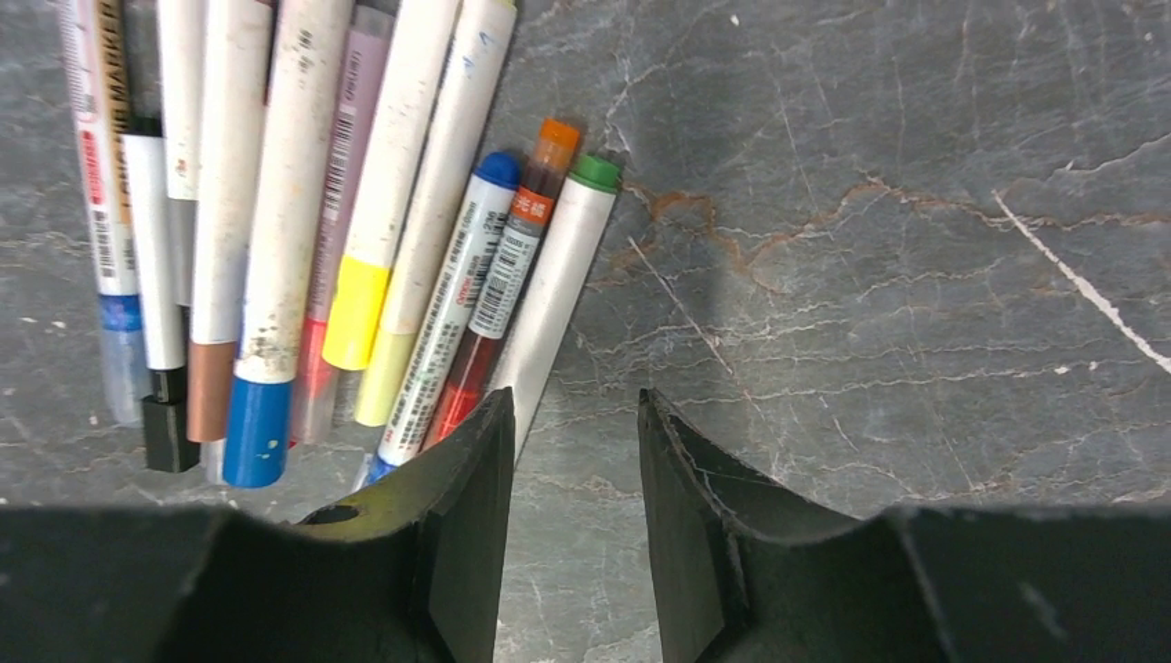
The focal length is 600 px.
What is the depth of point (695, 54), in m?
0.144
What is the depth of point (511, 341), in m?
0.163
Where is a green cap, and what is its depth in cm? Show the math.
Location: (595, 173)
Edge pixels: (574, 166), (618, 180)
Apparent size = sqrt((618 - 574)**2 + (180 - 166)**2) = 46 px
True size ~ 1.1 cm
Distance from the camera = focal length * true size / apparent size = 600 * 1.1 / 46 = 14.3 cm
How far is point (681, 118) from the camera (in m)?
0.148
